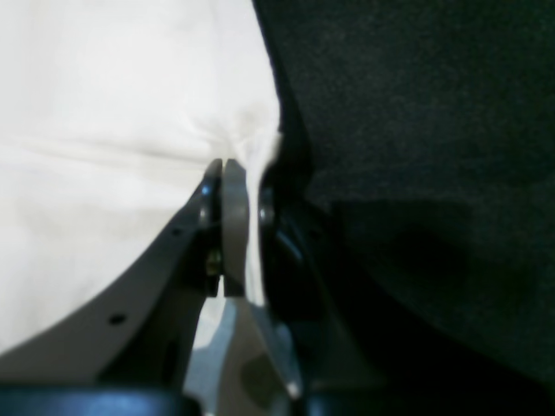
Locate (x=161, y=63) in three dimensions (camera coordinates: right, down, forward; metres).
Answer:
(-0.047, -0.058, 0.123)

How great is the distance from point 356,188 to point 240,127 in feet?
0.152

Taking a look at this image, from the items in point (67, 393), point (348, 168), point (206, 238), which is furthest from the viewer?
point (348, 168)

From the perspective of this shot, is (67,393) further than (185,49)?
No

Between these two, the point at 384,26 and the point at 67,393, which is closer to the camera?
the point at 67,393

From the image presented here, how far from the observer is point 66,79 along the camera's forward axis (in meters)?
0.128

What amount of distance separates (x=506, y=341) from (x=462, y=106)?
0.250 ft

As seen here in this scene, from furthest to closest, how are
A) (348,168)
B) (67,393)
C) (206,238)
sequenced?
(348,168)
(206,238)
(67,393)

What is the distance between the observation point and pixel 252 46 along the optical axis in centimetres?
11.1

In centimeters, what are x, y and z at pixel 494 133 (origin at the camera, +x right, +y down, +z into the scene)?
(6.6, -2.3, 10.4)

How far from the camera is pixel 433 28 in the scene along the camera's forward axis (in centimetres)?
10.4

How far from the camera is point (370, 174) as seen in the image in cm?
11.2

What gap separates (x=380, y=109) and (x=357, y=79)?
0.013 m

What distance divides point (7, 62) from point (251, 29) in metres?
0.116

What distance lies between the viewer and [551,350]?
0.106m

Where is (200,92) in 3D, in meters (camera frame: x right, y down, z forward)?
(-0.030, -0.045, 0.120)

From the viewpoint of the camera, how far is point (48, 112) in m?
0.130

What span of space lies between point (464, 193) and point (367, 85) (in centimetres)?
4.7

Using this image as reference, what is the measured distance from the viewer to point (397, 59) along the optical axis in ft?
0.352

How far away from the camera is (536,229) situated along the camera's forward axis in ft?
0.341

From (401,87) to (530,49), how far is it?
0.036m

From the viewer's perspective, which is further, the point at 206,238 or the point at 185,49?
the point at 185,49

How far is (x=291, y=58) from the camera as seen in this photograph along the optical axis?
0.114 meters
